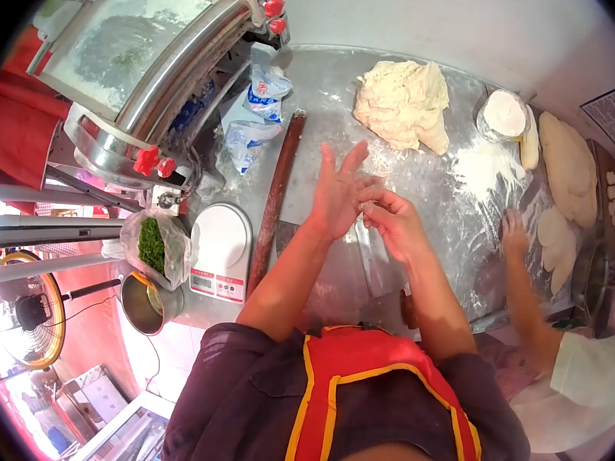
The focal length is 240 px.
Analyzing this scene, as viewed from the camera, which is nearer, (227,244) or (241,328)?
(241,328)

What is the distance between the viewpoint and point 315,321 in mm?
545

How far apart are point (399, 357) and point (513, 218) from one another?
1.786 feet

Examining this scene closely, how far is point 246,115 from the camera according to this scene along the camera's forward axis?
0.519 meters

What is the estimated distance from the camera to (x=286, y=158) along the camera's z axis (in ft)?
1.619

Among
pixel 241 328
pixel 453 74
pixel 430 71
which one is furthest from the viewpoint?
pixel 453 74

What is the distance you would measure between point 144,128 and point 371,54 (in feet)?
1.916

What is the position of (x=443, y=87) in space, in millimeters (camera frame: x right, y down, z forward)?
(330, -358, 432)

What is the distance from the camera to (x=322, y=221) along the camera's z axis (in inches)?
12.36

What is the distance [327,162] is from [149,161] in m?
0.226

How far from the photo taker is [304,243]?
321 mm

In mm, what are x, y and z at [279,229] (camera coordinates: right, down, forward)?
(-63, -2, 527)

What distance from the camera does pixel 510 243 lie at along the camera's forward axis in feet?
1.418

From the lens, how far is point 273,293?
312 mm

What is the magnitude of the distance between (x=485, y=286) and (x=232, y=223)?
67.1cm

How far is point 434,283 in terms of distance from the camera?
1.000ft

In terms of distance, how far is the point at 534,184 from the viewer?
485 mm

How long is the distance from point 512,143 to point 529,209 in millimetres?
211

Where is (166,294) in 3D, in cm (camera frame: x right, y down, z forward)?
(-34.8, 15.5, 48.9)

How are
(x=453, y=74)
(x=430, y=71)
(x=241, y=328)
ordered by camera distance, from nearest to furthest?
(x=241, y=328) < (x=430, y=71) < (x=453, y=74)

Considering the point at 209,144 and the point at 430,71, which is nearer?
the point at 430,71

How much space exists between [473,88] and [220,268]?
872mm

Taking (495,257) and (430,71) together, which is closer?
(430,71)
